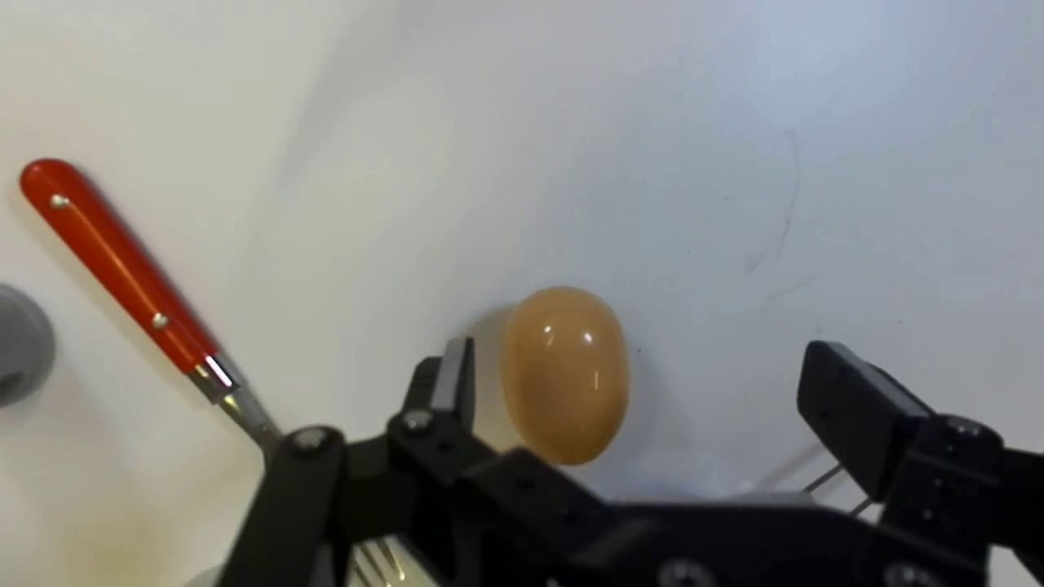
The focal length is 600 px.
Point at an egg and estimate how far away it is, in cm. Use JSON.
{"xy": [564, 375], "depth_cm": 18.3}
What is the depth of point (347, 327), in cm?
22.4
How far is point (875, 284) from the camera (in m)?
0.237
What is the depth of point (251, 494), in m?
0.229
